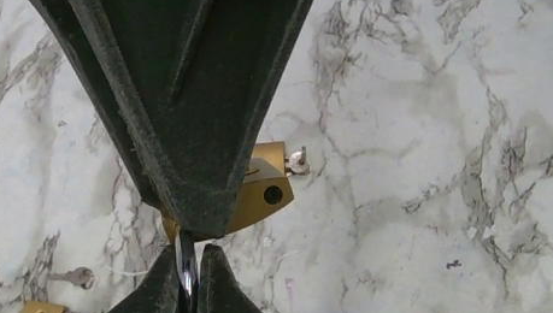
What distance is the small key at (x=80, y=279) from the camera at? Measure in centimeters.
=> 36.2 cm
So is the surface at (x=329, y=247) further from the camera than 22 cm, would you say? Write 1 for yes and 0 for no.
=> 1
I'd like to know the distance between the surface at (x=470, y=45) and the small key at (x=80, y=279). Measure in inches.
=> 13.8 in
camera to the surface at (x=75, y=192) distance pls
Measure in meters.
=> 0.401 m
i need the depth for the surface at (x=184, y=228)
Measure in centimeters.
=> 12.9 cm
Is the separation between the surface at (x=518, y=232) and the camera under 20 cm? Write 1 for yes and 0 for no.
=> 0
